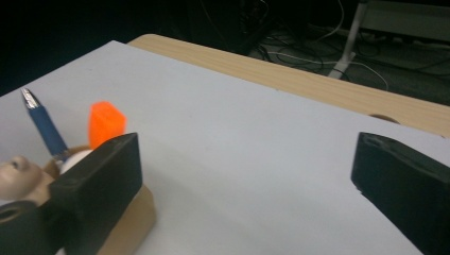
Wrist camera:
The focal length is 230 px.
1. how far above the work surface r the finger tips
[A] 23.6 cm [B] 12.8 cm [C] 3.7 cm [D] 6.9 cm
B
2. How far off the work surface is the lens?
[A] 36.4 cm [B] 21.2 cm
B
